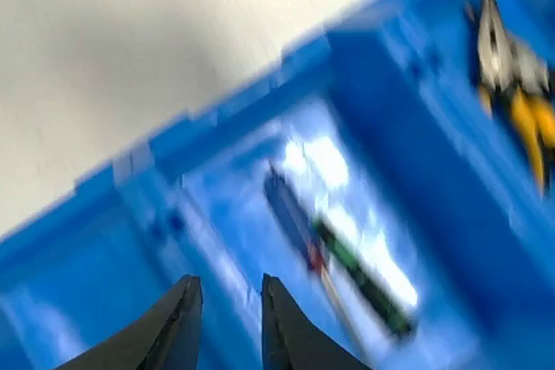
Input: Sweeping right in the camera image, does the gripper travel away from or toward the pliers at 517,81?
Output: toward
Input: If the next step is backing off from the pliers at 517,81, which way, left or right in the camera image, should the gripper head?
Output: left
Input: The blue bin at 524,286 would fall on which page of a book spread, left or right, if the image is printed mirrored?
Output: left
